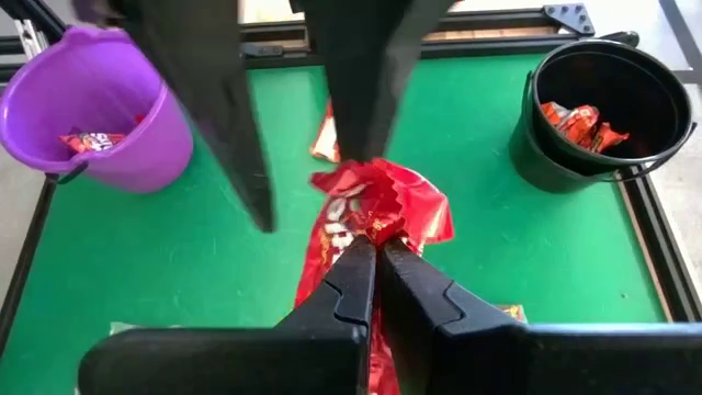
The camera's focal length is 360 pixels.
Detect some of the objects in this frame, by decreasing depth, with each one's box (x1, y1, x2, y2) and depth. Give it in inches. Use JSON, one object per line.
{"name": "orange snack packet", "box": [541, 102, 571, 126], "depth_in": 16.6}
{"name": "purple bucket", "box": [0, 27, 193, 192], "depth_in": 16.3}
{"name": "orange snack packet", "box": [589, 122, 630, 154], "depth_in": 16.0}
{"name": "orange snack packet", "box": [557, 105, 599, 144], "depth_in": 16.0}
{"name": "black bucket", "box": [510, 40, 695, 192], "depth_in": 15.3}

